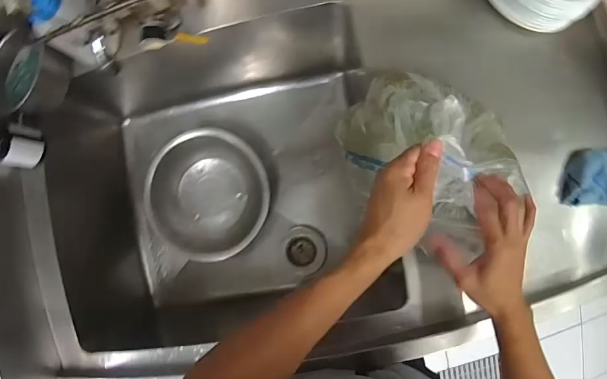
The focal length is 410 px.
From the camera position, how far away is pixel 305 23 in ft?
2.283

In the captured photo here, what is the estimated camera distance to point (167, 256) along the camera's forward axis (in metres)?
1.002

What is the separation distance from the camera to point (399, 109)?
0.468 m

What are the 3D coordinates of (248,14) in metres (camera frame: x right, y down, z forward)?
(-0.100, -0.298, 0.647)

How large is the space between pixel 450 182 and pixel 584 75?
401 mm

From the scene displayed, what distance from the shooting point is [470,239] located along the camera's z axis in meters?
0.479

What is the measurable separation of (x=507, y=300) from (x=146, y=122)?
2.882 feet

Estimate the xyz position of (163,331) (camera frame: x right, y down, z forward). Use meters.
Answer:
(-0.370, 0.365, 0.965)

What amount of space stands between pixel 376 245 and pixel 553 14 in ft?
1.654

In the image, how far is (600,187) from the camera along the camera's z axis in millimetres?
548

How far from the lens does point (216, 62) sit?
0.946 m

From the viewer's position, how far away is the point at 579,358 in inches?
51.84

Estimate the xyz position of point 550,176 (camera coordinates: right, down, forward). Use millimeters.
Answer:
(429, -23, 617)

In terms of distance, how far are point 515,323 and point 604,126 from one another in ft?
1.427

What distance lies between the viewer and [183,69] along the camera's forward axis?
3.111ft

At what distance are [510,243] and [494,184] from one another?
7.3cm

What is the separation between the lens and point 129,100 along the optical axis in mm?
966

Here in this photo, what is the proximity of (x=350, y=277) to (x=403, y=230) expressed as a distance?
6.7 centimetres
